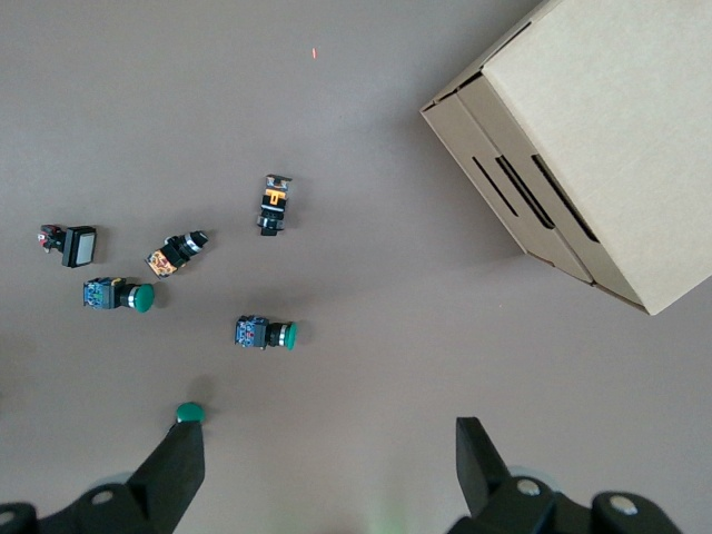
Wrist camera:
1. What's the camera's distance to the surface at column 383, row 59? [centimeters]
The camera is 52.5 cm from the surface at column 383, row 59.
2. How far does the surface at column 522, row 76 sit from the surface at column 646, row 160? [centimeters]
Around 11.5 cm.
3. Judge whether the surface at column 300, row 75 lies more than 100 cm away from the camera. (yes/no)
No
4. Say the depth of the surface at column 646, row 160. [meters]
0.317 m, roughly.
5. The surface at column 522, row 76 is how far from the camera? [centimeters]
Around 30.0 cm.
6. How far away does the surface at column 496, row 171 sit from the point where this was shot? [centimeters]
It's about 43.9 cm away.
